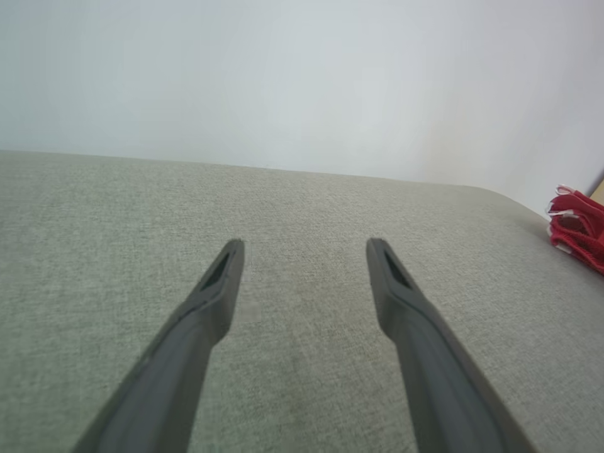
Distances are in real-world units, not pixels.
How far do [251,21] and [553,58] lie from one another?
2.150 feet

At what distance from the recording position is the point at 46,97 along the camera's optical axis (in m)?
0.350

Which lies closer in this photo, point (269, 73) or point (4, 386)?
point (4, 386)

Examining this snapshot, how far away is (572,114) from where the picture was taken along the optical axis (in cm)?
74.1

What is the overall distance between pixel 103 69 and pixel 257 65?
19.8 cm

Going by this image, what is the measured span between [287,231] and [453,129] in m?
0.569

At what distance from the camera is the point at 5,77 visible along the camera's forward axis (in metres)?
0.322

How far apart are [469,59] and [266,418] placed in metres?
0.679

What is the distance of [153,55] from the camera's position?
1.232 ft

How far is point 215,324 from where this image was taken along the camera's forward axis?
81 millimetres

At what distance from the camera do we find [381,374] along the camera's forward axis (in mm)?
148

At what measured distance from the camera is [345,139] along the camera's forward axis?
0.565 metres

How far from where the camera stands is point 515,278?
0.265 metres

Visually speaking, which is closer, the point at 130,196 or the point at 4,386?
the point at 4,386

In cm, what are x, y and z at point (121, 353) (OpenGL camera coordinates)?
(-7.1, -5.0, -12.0)

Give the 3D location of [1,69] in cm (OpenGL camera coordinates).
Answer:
(-33.7, 17.6, -31.6)

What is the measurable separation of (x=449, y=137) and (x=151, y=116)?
0.576m

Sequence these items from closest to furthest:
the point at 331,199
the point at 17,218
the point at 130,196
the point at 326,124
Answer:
the point at 17,218
the point at 130,196
the point at 331,199
the point at 326,124

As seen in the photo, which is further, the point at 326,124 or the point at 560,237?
the point at 326,124

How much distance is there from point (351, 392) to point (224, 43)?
1.425 feet

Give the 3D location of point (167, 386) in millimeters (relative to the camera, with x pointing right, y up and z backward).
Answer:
(-27, -32, -61)

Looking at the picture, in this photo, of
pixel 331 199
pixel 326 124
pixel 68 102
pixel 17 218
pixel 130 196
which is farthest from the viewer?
pixel 326 124

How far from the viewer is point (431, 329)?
0.071 meters
